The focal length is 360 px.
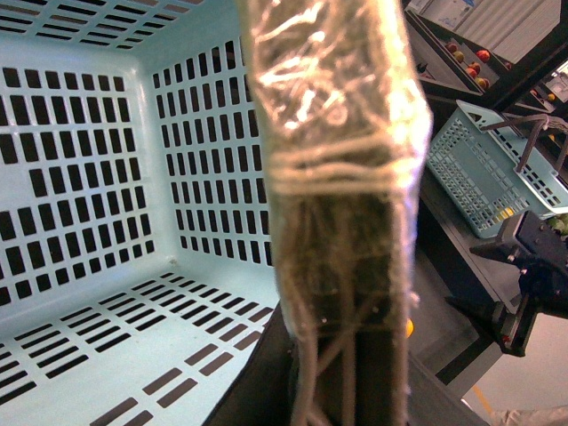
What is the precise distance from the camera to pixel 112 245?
1.045 ft

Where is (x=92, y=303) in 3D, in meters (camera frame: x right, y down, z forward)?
(-0.161, 0.076, 0.295)

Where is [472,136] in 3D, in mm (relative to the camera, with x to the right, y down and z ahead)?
(650, -263, 1221)

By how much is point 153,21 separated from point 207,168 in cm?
11.5

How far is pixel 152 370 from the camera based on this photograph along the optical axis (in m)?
0.225

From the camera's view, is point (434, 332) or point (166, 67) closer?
point (166, 67)

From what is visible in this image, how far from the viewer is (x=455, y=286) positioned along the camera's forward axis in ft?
2.721

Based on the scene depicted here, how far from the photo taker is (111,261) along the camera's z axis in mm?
320

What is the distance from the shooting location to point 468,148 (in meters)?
1.233

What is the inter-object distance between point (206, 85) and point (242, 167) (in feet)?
0.220

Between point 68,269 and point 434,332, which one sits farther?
point 434,332

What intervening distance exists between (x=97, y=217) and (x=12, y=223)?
0.061 m

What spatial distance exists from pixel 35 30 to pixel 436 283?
80.8 cm

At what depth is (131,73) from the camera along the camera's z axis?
0.297 meters

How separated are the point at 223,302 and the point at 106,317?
9.3cm

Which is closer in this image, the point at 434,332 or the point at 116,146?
the point at 116,146

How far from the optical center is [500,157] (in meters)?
1.148

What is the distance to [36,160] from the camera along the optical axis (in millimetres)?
256

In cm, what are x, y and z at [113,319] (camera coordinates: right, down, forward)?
(-13.3, 8.3, 27.3)

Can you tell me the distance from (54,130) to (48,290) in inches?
4.90

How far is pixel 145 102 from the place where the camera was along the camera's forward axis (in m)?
0.307
